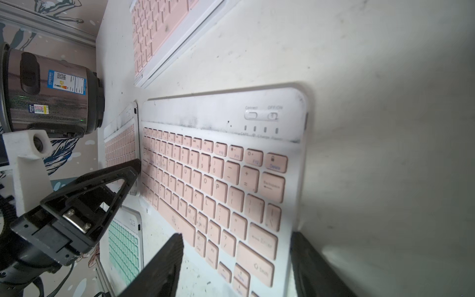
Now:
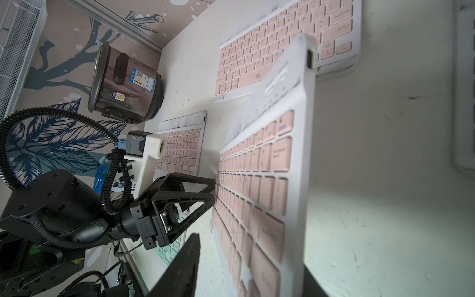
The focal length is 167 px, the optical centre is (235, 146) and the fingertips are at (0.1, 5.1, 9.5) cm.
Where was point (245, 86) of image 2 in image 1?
[158, 51]
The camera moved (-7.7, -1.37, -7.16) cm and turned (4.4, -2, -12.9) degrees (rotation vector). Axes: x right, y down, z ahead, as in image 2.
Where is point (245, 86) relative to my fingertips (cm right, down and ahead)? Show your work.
Match in image 1: (158, 51)
Lens distortion: small
Corrected for the turn = (158, 51) rotated by (-4.4, 2, 12.9) degrees = (188, 55)
Parallax in x = 188 - 245 = -57 px
Pixels from centre = 188 - 235 = -47 px
Depth = (focal length * move right - pixels from centre * move ahead) / parallax = (167 * (-7.7) - (-47) * (-7.16)) / (-57) = (-1285.9 - 336.52) / (-57) = -1622.42 / (-57) = 28.5 cm
Right of the camera: about 1.7 cm
Down from the camera: about -9.5 cm
Offset = (right, down, depth) - fingertips = (1.7, -9.5, 28.5) - (0.1, 5.1, 9.5) = (1.6, -14.6, 19.0) cm
Is that point where the fingertips would close? no
